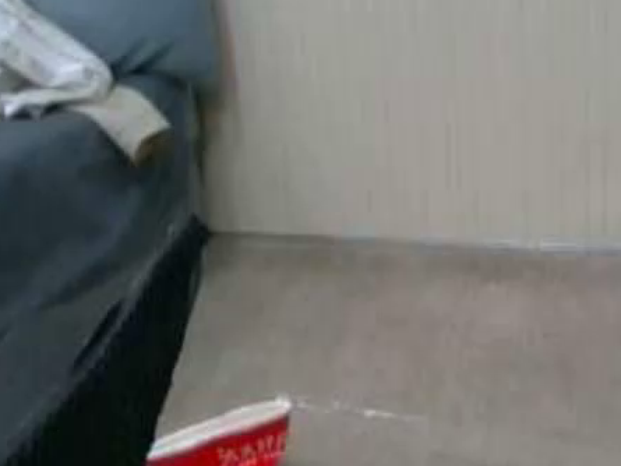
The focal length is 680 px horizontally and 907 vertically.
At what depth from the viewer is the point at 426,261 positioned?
1.19m

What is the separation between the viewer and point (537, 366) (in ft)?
2.90

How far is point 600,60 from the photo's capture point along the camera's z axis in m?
1.03

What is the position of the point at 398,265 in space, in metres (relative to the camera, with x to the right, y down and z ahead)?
(0.157, 0.044, 1.200)

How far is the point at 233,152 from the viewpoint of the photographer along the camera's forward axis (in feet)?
4.53

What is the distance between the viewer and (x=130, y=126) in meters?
1.15

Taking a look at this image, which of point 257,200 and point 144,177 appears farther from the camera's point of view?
point 257,200

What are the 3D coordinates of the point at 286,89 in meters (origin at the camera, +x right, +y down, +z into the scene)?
(-0.038, -0.196, 1.294)

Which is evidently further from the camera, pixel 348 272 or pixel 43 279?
pixel 348 272

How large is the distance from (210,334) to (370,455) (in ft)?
1.31

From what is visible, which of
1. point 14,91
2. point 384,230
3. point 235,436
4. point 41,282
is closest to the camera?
point 235,436

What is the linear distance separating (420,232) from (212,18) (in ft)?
1.54

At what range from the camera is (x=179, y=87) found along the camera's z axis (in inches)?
50.42

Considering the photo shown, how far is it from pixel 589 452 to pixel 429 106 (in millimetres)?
580

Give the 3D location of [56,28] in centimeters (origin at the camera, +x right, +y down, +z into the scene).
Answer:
(-40.1, -24.7, 121.4)

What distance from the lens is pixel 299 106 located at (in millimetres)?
1291

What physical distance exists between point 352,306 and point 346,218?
219 millimetres

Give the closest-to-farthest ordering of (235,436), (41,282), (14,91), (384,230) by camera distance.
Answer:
1. (235,436)
2. (41,282)
3. (14,91)
4. (384,230)

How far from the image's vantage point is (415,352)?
0.98m

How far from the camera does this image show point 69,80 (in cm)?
115.7

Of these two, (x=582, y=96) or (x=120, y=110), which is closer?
(x=582, y=96)

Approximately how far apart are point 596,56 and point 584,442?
505mm

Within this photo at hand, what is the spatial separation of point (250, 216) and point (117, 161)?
323 mm
